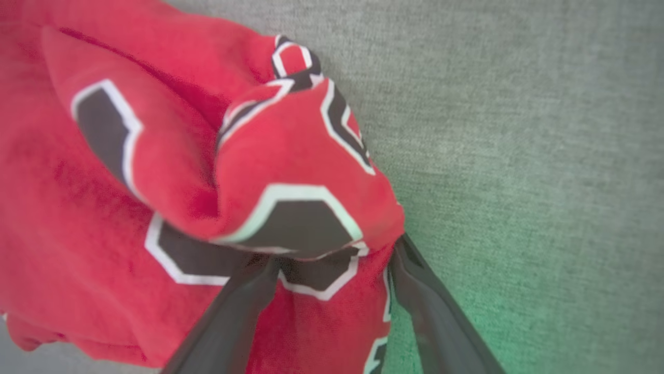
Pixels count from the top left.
**Question:** is the camera less than 20 centimeters away from the spot at (401, 184)
Answer in JSON.
**Answer:** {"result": true}

**Question:** How far into the scene is the spot at (470, 126), counting from the camera in cm? Answer in JSON.
**Answer:** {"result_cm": 8.5}

**Question:** Is the spot at (466, 77) at less than 4.3 centimeters from the camera? Answer in JSON.
**Answer:** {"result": false}

